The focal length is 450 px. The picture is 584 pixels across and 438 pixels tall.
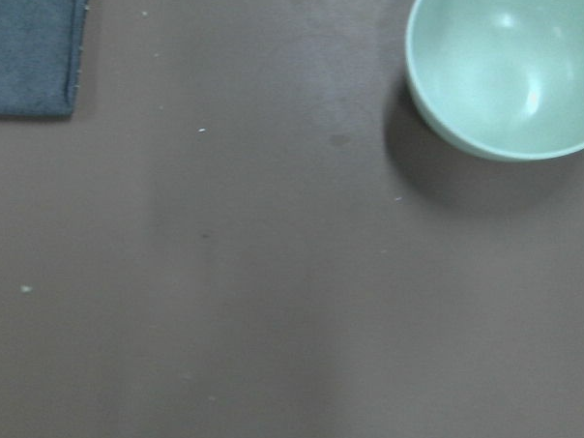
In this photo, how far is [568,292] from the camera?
0.286 meters

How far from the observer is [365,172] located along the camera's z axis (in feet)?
0.996

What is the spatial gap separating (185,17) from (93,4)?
7.2cm

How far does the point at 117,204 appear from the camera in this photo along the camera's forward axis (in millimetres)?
311

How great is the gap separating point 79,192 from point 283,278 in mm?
156

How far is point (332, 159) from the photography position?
30.6 cm

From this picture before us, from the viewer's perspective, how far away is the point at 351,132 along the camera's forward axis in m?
0.308

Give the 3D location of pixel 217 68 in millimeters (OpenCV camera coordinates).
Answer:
(-54, -108, 320)

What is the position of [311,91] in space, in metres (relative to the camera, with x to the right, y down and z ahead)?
(0.014, -0.090, 0.314)

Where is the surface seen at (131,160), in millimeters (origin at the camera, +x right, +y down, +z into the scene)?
(-113, -41, 315)

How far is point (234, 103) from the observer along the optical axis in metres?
0.316

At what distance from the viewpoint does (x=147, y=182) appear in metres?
0.312

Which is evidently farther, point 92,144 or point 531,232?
point 92,144

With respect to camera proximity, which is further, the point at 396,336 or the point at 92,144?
the point at 92,144

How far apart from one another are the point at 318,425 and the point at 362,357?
2.02 inches

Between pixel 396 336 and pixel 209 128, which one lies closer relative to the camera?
pixel 396 336

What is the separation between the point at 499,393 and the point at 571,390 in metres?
0.045

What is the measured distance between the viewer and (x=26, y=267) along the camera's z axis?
0.309 metres

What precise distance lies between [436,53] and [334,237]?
140 mm

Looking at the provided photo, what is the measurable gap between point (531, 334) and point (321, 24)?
9.90 inches

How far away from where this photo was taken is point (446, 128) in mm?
253
